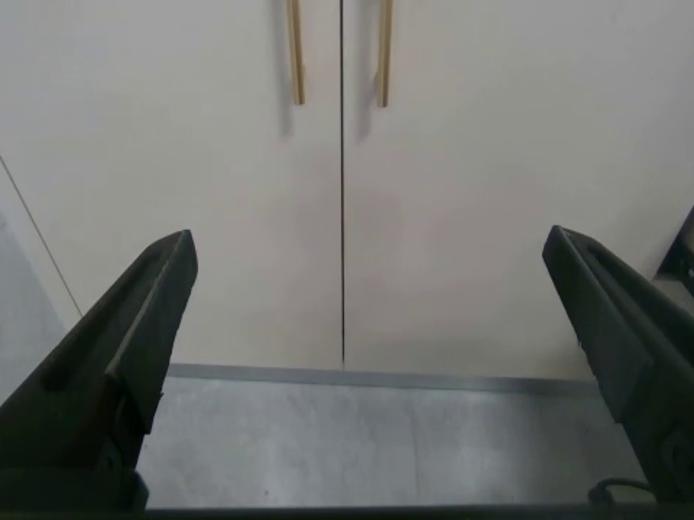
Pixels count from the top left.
Seen from the camera, the spot at (x=487, y=75) lies at a depth of 473 mm.
The spot at (x=219, y=191) sits 565 mm from the camera.
The distance between the lens and the spot at (x=502, y=474) is 788 mm.
